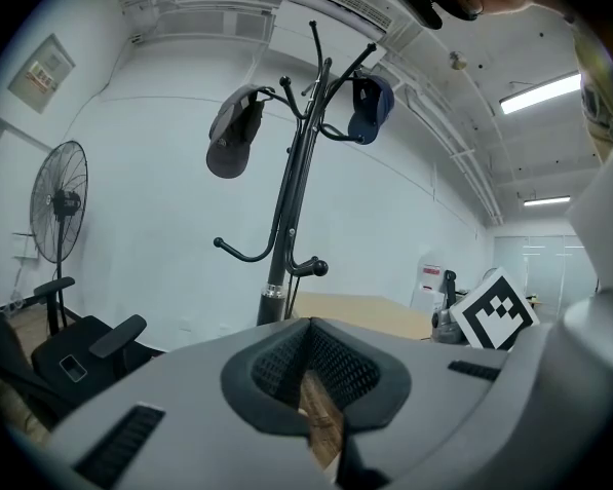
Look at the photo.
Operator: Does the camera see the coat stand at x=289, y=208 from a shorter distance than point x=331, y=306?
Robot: Yes.
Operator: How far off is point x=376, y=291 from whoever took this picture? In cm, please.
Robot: 151.6 cm.
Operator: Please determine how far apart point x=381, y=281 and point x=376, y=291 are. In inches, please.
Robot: 4.5 in.
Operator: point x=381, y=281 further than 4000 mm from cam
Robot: No.
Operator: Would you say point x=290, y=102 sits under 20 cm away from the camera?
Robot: No.
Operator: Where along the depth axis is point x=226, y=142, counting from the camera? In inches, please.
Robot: 13.7 in.
